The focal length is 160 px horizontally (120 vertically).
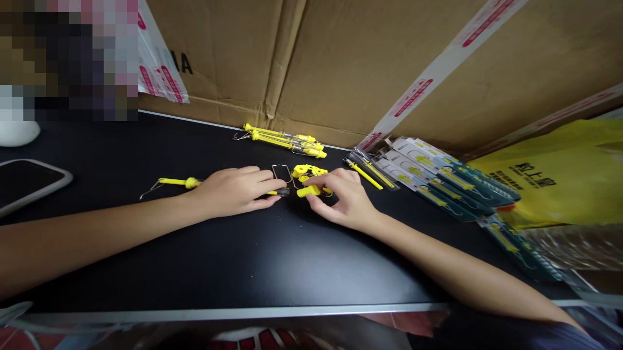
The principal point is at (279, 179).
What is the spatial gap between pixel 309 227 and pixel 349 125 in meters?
0.302

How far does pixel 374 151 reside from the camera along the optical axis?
425mm

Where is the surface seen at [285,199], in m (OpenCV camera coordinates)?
(0.010, 0.043, 0.251)

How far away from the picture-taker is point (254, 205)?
0.734 ft

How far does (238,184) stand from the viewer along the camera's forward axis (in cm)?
19.3

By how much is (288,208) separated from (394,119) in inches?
13.29

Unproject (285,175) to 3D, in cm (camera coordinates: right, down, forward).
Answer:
(1.0, -0.8, 29.9)

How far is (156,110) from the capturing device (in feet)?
1.077

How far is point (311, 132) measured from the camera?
37.9cm

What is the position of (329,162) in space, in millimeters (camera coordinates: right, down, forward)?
(115, -49, 364)

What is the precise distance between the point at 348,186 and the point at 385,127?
0.902ft

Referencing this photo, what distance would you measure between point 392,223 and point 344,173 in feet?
0.377

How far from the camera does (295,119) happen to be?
0.350m

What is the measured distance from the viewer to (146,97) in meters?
0.309

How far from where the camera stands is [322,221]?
9.87 inches

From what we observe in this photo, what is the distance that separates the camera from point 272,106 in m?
0.318

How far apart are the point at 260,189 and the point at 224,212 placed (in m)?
0.060
